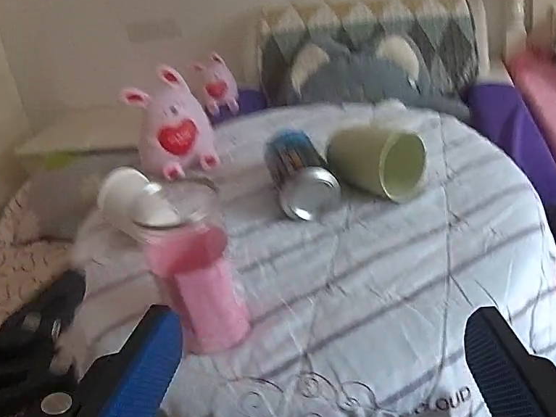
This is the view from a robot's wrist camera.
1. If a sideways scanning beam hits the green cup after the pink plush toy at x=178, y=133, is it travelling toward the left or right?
right
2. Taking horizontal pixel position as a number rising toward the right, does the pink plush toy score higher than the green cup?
no
